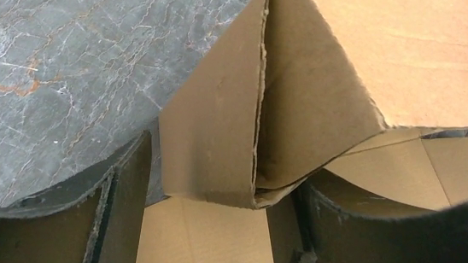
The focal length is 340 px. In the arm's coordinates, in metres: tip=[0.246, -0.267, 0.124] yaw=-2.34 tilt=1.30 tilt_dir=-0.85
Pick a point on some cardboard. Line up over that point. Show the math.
Cardboard: at (202, 251)
Spot straight below the gripper: (180, 165)
Gap right in the picture ≈ 0.028 m
Gap up in the picture ≈ -0.049 m
Picture right, in the arm's axes = (cos(yaw), sin(yaw)) = (cos(-2.34), sin(-2.34)) = (-0.696, -0.718)
Picture up, in the arm's axes = (-sin(yaw), cos(yaw)) = (0.718, -0.696)
Move = gap right × picture right + gap up × picture up = 0.028 × (-0.696, -0.718) + (-0.049) × (0.718, -0.696) = (-0.055, 0.014) m
Target = tip + move = (0.246, -0.267) + (-0.055, 0.014) = (0.191, -0.253) m
Distance to move = √((-0.055)² + 0.014²) = 0.057 m
Already lined up (within 0.02 m)? 0.057 ≥ 0.02, so no
